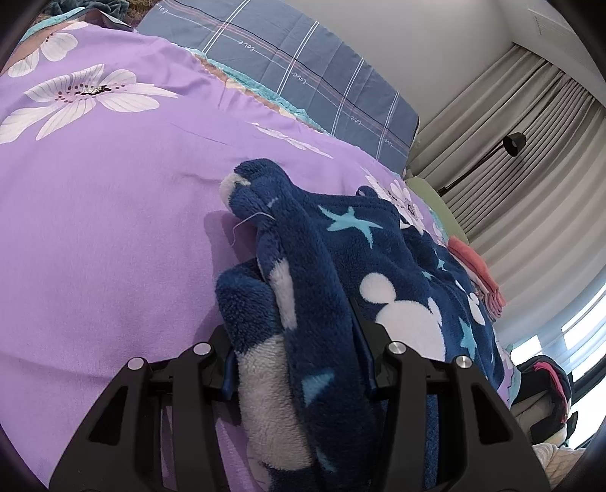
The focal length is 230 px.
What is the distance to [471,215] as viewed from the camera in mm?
1097

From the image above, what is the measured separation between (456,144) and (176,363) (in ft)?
5.732

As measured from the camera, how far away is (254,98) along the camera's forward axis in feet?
1.860

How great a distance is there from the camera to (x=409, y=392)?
54 mm

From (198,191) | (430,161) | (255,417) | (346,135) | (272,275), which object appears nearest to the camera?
(255,417)

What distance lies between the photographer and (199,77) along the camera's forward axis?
1.299ft

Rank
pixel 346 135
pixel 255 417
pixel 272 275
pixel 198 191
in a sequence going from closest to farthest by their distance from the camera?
pixel 255 417, pixel 272 275, pixel 198 191, pixel 346 135

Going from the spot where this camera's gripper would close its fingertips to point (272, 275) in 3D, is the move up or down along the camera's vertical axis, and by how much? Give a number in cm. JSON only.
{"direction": "up", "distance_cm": 2.3}

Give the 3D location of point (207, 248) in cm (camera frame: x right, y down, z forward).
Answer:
(-5.0, 0.2, 12.0)

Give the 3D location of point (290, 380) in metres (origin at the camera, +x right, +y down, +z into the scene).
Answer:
(-0.003, 0.048, 0.072)

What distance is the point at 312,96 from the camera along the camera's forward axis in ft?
2.596

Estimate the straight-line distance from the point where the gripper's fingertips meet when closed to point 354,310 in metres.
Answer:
0.042

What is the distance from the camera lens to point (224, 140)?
0.664 feet

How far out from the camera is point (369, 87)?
92.9 centimetres

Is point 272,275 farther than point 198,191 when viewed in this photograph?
No

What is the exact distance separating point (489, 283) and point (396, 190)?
1.452 feet

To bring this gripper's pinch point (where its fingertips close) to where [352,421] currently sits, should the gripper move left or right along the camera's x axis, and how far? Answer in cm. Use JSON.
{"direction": "right", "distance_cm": 1.8}

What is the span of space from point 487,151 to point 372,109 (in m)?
0.836

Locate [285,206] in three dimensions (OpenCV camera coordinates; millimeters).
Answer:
(-7, -19, 108)

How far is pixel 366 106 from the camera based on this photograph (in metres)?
0.963

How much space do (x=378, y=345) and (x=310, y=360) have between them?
0.027m

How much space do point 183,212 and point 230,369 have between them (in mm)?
93

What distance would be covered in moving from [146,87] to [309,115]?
716mm

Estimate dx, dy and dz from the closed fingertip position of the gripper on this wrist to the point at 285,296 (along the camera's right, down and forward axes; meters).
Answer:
(-0.005, -0.015, -0.043)

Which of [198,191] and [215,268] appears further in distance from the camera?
[198,191]

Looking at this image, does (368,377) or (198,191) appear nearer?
(368,377)

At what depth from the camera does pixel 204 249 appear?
11.9 cm
